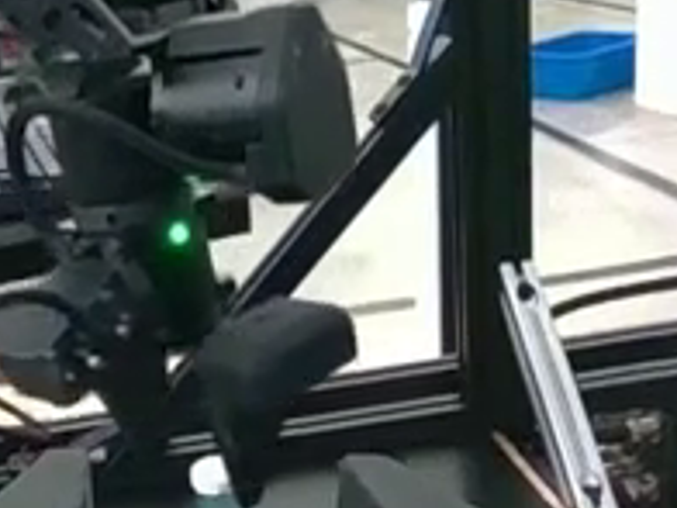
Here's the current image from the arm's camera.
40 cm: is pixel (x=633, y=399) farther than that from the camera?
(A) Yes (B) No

A

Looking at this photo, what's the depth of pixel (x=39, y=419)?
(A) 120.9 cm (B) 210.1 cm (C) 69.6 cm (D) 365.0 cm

C

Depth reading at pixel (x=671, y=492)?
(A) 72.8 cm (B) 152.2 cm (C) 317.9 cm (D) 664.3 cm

A

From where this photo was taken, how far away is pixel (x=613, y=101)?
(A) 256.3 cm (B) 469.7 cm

B

